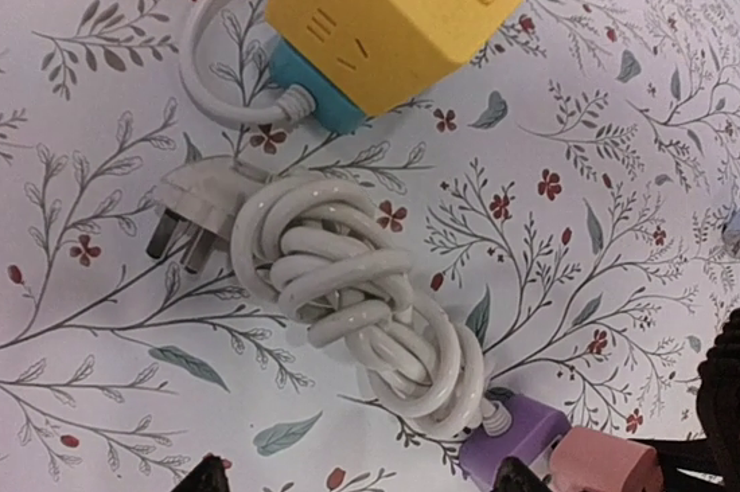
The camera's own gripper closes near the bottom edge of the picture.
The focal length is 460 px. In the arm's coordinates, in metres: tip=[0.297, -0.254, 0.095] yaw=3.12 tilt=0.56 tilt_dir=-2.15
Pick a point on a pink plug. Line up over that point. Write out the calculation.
Pink plug: at (607, 472)
Spot straight below the gripper: (288, 384)
Error right in the image ~ 0.112 m
Error up in the image ~ -0.034 m
Image right, in the arm's axes = (cos(yaw), sin(yaw)) = (cos(3.12), sin(3.12)) = (-1.000, 0.022)
Image up, in the arm's axes = (-sin(yaw), cos(yaw)) = (-0.022, -1.000)
Move = error right * image right + error up * image up = 0.112 * (-1.000, 0.022) + (-0.034) * (-0.022, -1.000) = (-0.111, 0.036) m
Goal = tip + move = (0.297, -0.254) + (-0.111, 0.036) = (0.186, -0.218) m
Distance to move = sqrt((-0.111)**2 + 0.036**2) = 0.117 m
Already lined up (within 0.02 m)? 0.117 >= 0.02, so no
